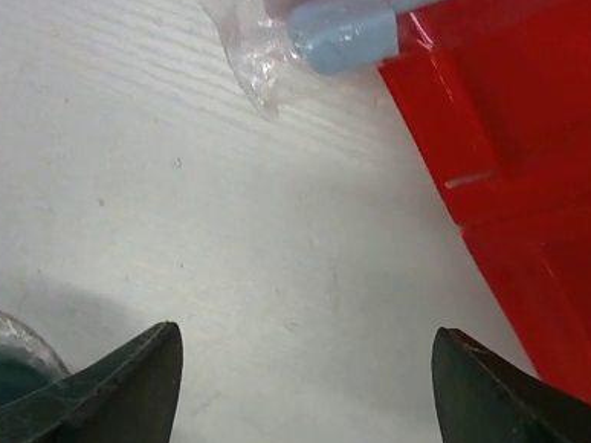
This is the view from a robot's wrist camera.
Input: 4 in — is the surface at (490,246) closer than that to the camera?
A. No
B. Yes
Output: A
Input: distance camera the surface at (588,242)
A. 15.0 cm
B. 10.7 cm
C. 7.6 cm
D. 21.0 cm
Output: D
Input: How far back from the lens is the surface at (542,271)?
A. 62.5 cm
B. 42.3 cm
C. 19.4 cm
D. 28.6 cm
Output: C
